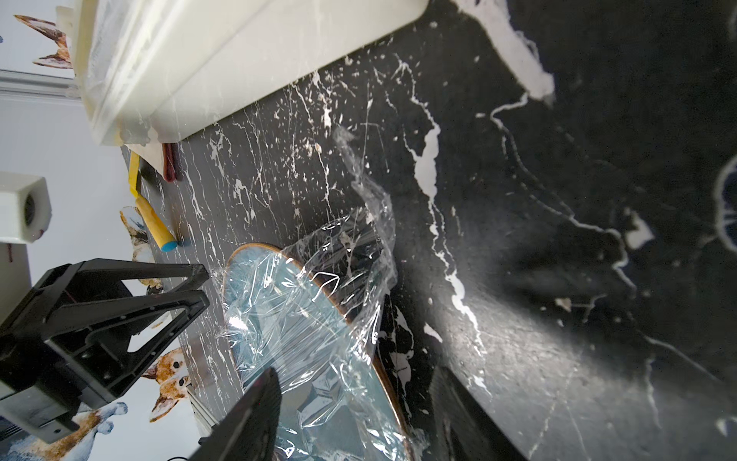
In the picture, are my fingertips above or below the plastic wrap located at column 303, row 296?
below

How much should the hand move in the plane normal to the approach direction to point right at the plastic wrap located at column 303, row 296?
41 mm to the left, 35 mm down

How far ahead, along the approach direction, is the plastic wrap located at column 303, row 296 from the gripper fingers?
87 mm

